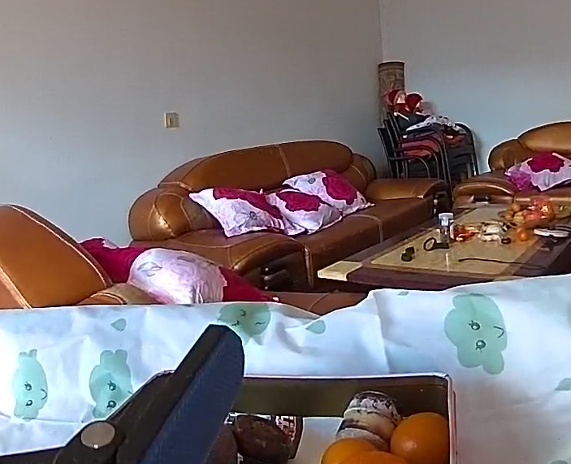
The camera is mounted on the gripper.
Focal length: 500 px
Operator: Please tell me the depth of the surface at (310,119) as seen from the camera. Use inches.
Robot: Depth: 155.7 inches.
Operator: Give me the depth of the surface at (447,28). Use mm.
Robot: Close to 4213 millimetres.
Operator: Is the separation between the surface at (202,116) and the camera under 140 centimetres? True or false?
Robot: False
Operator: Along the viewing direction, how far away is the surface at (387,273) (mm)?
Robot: The camera is 1678 millimetres from the surface at (387,273).
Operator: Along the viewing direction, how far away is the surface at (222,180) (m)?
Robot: 2.988 metres, roughly.
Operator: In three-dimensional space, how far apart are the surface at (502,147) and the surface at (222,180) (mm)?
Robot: 2349 millimetres
